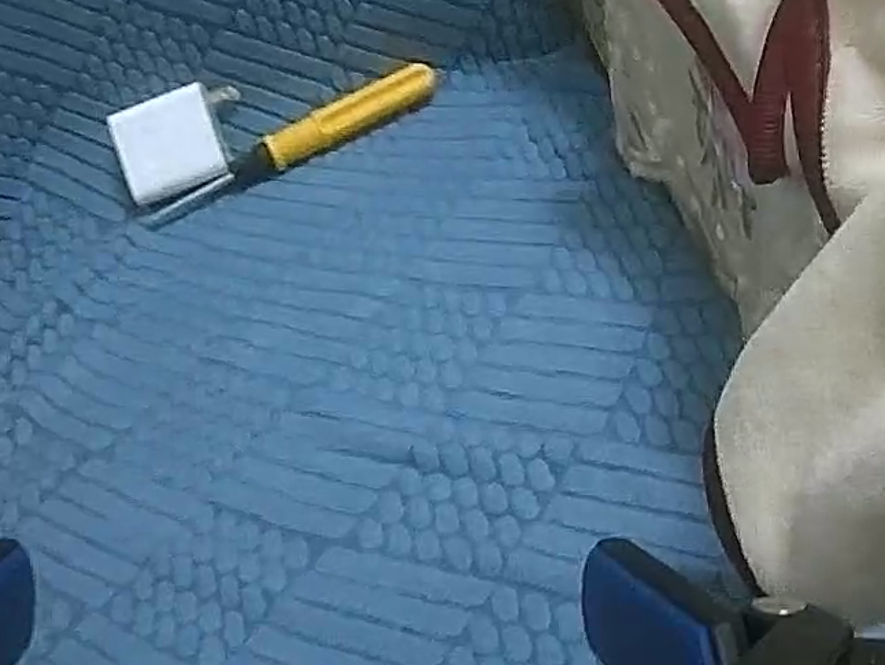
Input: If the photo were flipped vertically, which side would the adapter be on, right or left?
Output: left
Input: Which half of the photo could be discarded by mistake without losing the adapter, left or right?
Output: right
